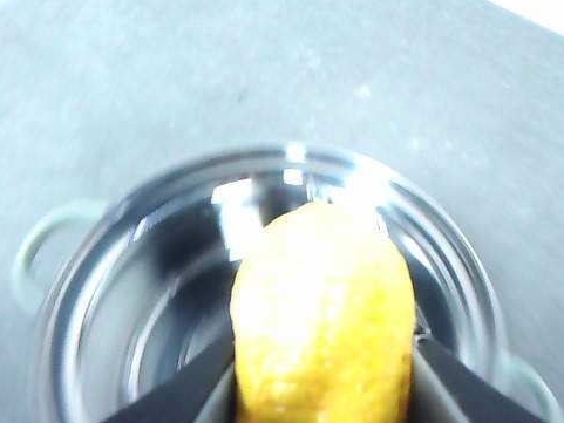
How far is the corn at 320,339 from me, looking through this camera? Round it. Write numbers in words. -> nine centimetres
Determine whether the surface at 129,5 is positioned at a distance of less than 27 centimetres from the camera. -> no
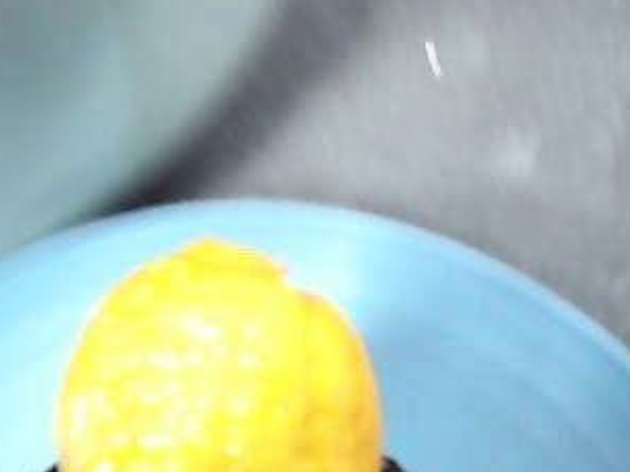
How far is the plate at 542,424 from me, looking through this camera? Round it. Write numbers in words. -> twenty centimetres
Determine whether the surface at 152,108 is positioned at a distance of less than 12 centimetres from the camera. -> no
